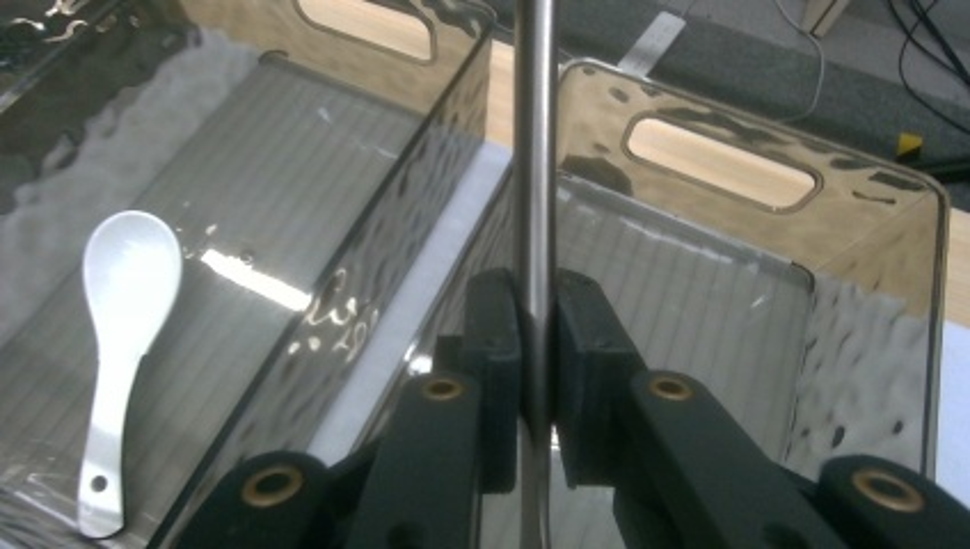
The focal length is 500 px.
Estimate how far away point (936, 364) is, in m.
0.160
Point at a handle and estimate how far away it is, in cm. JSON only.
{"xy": [99, 483], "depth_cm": 19.4}
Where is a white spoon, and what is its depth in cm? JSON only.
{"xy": [133, 255], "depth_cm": 22.1}
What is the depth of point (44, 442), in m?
0.209
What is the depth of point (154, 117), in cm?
25.0
